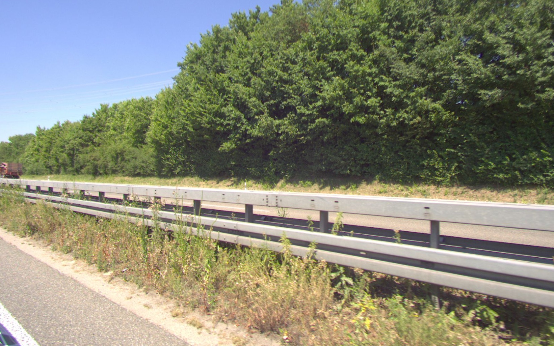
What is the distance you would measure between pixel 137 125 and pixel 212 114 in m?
22.5

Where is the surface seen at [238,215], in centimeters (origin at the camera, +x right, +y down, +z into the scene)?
(-141, 151, 1228)

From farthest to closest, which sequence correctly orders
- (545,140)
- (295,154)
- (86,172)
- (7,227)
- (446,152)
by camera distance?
(86,172), (295,154), (446,152), (545,140), (7,227)

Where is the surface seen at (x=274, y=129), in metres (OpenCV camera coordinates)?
(-0.25, -3.81, 30.40)

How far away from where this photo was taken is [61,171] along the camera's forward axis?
73439mm

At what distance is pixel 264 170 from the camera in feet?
110

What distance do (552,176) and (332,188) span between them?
1412 cm

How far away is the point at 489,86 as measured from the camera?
67.4 feet

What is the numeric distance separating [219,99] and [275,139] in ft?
28.2

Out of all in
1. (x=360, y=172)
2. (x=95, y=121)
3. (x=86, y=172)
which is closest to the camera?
(x=360, y=172)

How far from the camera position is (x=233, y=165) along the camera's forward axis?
3608 cm

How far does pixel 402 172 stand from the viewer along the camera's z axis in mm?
25474

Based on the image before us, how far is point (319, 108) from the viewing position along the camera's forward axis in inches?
1110

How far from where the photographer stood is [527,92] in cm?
1942

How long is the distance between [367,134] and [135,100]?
43.7 m

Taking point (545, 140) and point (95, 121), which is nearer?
point (545, 140)

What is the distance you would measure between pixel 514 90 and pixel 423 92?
4850 millimetres

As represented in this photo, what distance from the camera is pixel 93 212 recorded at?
7.70 metres

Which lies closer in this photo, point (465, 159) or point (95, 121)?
point (465, 159)

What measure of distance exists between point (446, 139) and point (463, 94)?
122 inches

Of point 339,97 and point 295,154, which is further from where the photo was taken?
point 295,154

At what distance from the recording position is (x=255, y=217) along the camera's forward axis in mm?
11785

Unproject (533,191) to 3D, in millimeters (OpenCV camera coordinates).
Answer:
(14876, 1033, 20187)
